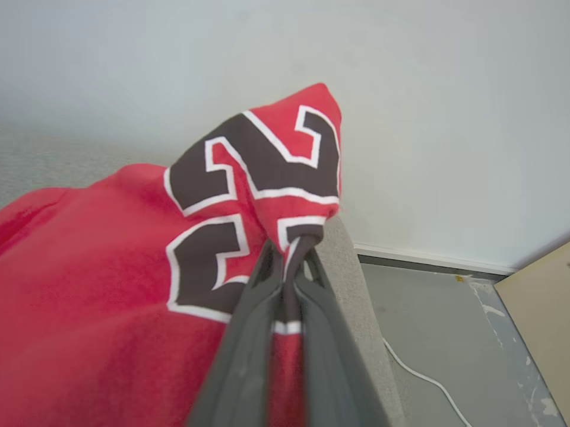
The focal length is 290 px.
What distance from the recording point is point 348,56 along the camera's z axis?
0.390m

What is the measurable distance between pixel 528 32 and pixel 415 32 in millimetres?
172

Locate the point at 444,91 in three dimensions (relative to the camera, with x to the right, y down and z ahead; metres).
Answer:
(0.250, -0.192, 0.444)

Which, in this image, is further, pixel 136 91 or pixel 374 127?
pixel 374 127

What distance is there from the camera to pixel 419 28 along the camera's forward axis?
1.214 feet

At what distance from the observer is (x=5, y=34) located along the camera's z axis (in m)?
0.323

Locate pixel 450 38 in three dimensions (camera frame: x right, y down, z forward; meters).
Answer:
(0.227, -0.241, 0.384)

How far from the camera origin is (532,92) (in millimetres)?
458

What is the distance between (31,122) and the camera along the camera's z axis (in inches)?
16.06

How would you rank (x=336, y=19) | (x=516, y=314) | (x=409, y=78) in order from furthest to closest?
1. (x=516, y=314)
2. (x=409, y=78)
3. (x=336, y=19)

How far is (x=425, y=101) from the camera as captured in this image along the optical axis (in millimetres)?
456

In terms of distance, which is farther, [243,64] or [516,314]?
[516,314]

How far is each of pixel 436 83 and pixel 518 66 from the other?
13.0cm

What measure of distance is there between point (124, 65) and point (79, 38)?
5.2cm

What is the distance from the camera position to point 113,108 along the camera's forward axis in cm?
40.8

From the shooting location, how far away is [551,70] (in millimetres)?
431

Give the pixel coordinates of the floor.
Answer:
[441, 332]

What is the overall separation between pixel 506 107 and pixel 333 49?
1.089 ft

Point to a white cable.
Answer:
[423, 376]
